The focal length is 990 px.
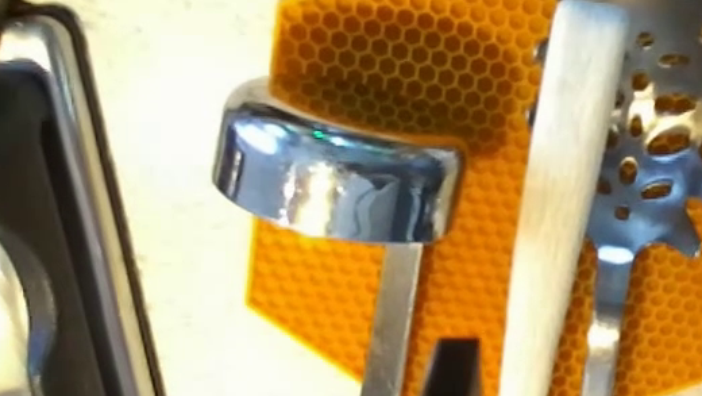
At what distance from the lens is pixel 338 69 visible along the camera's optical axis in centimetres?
30.3

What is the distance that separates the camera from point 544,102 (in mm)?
262

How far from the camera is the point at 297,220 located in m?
0.248

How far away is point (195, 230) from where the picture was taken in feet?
1.078

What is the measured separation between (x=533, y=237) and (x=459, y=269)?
52 millimetres

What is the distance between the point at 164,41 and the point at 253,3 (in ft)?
0.093

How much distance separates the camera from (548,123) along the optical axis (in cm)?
26.2

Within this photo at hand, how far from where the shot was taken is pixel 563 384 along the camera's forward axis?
331mm

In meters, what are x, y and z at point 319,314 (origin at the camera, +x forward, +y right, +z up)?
(0.329, -0.010, -0.038)

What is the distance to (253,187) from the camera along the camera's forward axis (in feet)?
0.826

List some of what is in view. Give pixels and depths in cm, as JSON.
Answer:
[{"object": "steel ladle", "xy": [335, 173], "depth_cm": 24.5}, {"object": "slotted server", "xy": [658, 102], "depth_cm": 26.9}, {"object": "orange hexagonal trivet", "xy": [691, 331], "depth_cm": 32.1}]

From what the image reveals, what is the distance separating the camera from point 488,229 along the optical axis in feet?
1.035

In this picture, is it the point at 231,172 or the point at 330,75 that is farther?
the point at 330,75

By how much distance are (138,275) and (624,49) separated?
0.172 meters

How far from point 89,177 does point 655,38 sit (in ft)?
0.556

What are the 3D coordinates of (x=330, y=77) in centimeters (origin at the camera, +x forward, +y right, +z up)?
(30.2, -0.5, 3.5)

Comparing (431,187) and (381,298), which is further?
(381,298)

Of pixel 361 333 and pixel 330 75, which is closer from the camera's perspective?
pixel 330 75
